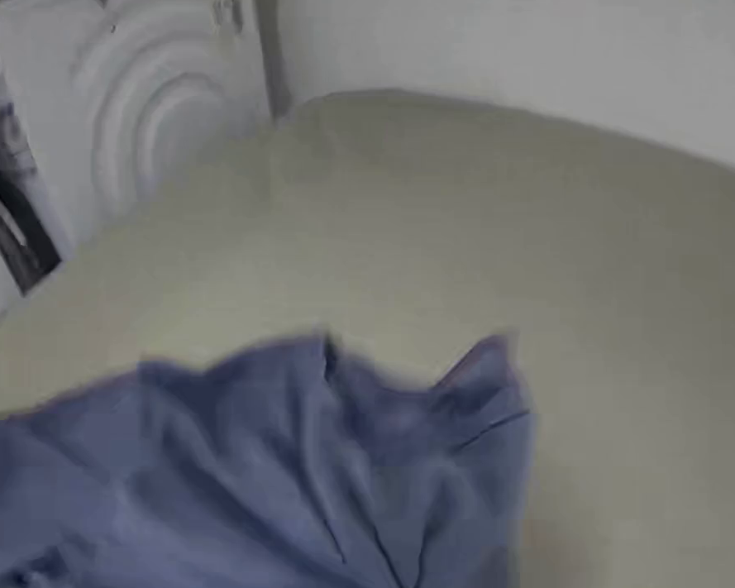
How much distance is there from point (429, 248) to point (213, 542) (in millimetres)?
298

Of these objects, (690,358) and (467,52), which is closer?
(690,358)

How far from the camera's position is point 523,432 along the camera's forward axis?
0.24m

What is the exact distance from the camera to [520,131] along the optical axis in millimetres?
706

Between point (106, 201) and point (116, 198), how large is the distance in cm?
2.1

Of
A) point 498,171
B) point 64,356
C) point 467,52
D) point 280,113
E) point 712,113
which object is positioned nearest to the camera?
point 64,356

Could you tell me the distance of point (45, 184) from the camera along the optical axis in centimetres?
55.6

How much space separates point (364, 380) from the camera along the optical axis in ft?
0.91

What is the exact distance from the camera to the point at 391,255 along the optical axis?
40.3cm

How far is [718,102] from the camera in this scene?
685mm

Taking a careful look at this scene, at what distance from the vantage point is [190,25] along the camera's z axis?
731 millimetres

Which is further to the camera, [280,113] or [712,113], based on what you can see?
[280,113]

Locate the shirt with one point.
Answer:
(190, 517)

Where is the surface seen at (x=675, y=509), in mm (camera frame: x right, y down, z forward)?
(167, 107, 196)

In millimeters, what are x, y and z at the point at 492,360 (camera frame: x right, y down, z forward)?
(80, 41, 290)

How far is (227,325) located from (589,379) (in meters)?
0.26

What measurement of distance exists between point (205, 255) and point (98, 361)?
0.483 ft

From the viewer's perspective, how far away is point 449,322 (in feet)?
1.07
